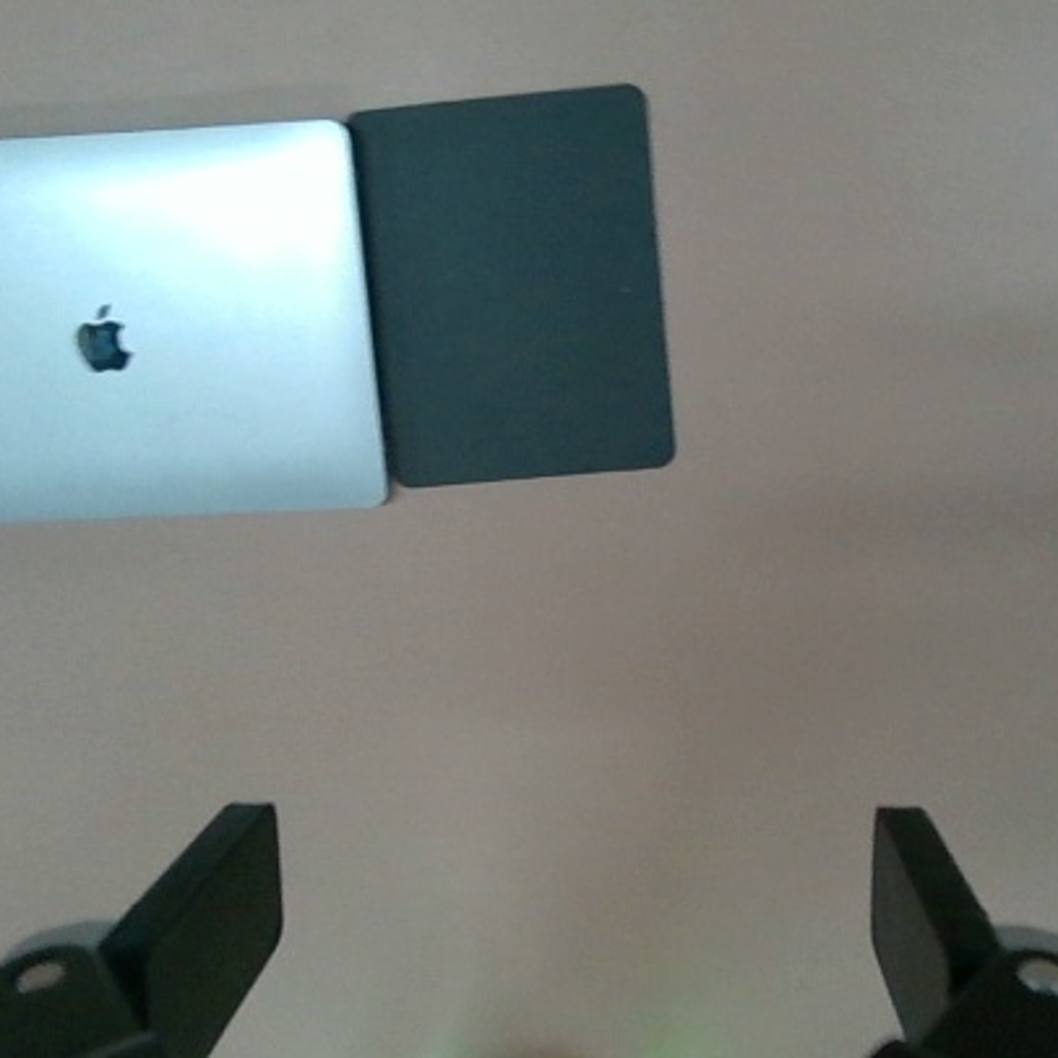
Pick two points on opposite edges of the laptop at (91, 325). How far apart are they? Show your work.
Physical span: about 21.1 cm
Opposite edges: (80, 137), (103, 517)
Span in the image = sqrt((103 - 80)^2 + (517 - 137)^2) = 381 px
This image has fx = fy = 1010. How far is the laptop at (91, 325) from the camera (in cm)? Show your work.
Distance from the camera = focal length * physical span / span in the image = 1010 * 21.1 / 381 = 55.9 cm
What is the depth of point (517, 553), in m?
0.593
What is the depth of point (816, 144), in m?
0.536
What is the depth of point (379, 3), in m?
0.522
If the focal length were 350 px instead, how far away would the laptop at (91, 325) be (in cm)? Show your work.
Distance from the camera = focal length * physical span / span in the image = 350 * 21.1 / 381 = 19.4 cm
